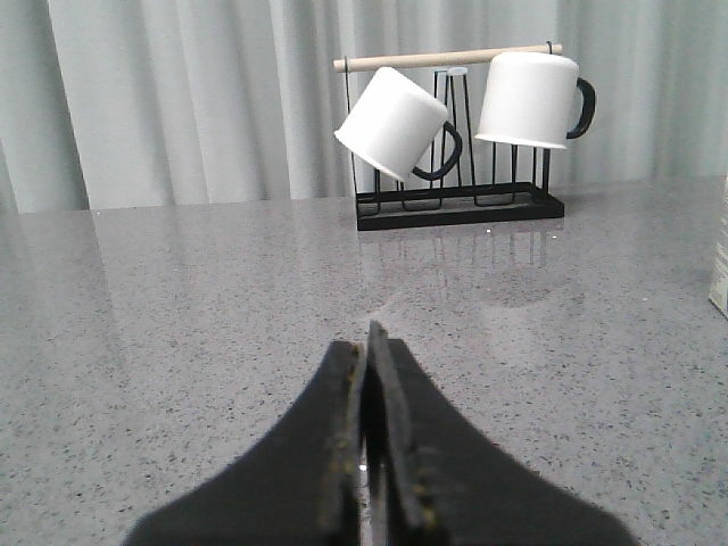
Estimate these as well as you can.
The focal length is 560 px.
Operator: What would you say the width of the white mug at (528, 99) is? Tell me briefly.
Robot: Looks like 0.083 metres.
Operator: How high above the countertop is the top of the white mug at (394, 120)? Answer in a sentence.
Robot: It reaches 0.153 metres.
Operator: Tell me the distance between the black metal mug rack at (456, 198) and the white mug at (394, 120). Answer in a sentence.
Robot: The distance is about 0.203 metres.
